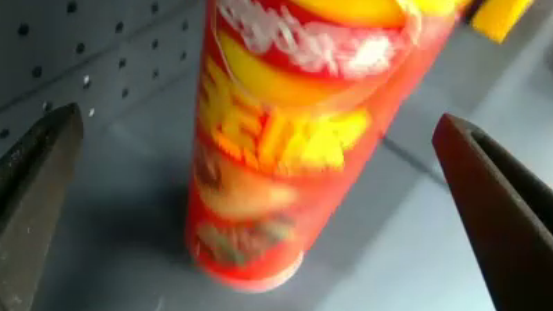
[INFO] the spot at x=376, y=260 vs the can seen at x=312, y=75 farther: the spot at x=376, y=260
